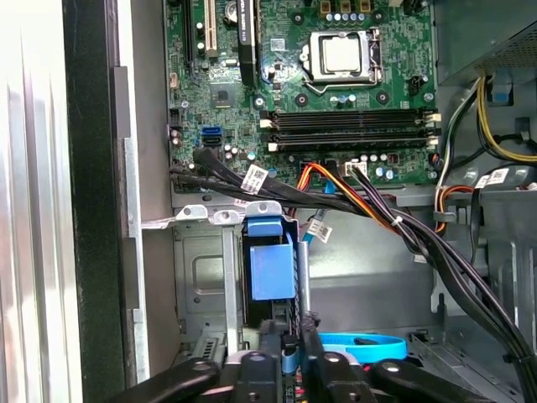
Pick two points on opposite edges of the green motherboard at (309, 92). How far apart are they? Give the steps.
Real span ≈ 24.4 cm
Edge pixels: (169, 92), (434, 92)
Span in pixels = 434 - 169 = 265 px
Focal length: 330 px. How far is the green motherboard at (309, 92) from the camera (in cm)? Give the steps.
Depth = focal length × real span / span in pixels = 330 × 24.4 / 265 = 30.4 cm
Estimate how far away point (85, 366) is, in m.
0.140
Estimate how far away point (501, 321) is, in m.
0.201
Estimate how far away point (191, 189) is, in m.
0.297
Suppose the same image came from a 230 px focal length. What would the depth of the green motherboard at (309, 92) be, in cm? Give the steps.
Depth = focal length × real span / span in pixels = 230 × 24.4 / 265 = 21.2 cm
